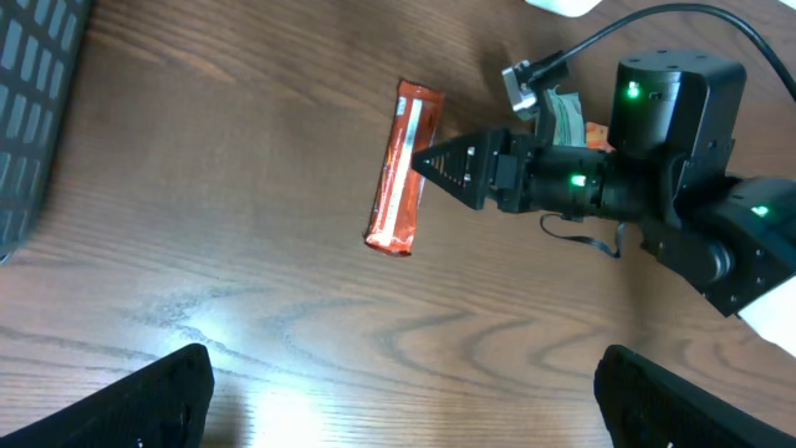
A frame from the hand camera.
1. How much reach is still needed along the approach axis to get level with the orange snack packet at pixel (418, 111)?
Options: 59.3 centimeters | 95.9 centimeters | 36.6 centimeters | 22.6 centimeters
36.6 centimeters
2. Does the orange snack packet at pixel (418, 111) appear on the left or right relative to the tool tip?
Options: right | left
right
